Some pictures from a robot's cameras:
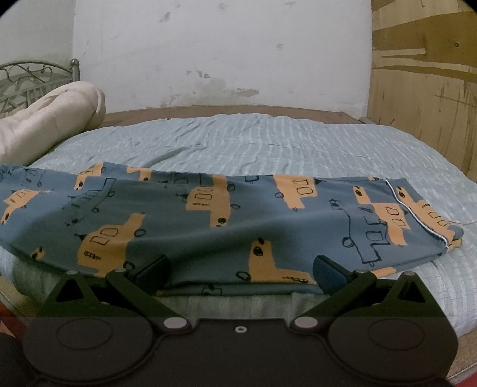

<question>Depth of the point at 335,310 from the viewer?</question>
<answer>62 mm.</answer>
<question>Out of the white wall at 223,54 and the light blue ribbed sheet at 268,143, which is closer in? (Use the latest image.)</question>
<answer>The light blue ribbed sheet.</answer>
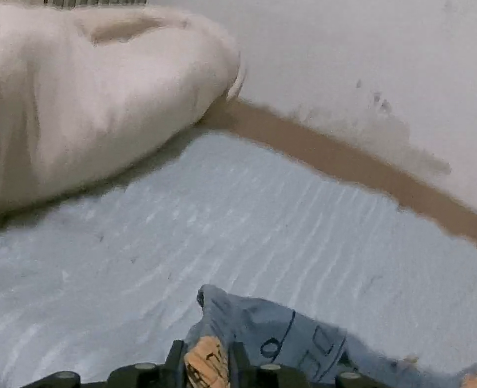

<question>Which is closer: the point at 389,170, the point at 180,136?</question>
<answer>The point at 180,136.</answer>
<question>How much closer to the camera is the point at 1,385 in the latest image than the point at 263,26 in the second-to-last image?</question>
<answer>920 mm.</answer>
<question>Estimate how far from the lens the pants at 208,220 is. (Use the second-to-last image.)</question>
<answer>192 mm.</answer>
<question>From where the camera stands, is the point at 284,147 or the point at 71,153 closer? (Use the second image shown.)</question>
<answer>The point at 71,153.</answer>
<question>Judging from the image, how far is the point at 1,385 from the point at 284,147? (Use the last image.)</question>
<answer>971 mm.</answer>
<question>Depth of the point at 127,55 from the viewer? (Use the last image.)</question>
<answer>485 mm.</answer>
